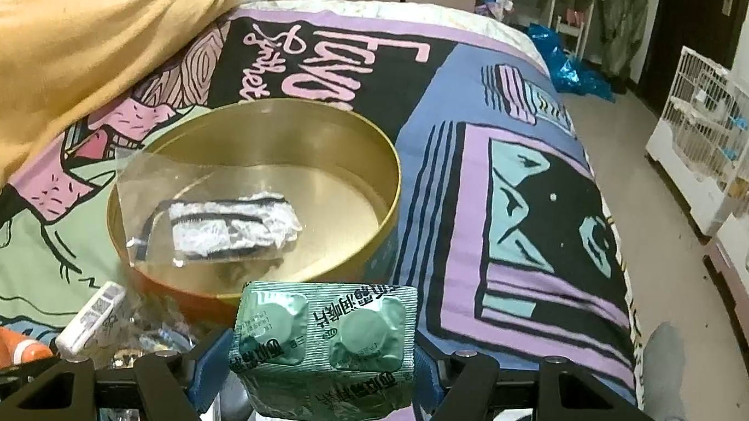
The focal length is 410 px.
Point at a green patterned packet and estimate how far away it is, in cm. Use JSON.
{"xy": [315, 351], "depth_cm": 10.9}
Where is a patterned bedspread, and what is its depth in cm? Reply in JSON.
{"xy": [510, 252], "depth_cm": 38.3}
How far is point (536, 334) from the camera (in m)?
0.321
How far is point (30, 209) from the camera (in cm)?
46.1
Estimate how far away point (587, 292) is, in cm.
35.1
